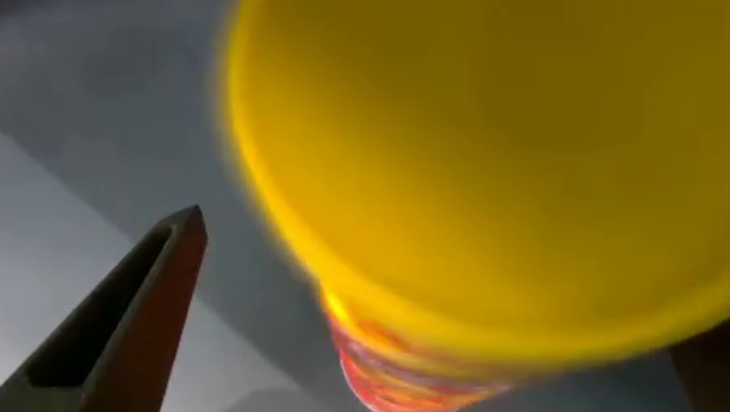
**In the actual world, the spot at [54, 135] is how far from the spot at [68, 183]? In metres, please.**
0.034 metres

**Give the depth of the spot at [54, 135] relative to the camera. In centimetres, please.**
33.0 centimetres

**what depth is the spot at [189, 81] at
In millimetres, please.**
345 millimetres

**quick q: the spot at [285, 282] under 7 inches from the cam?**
no

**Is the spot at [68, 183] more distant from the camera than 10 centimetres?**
yes

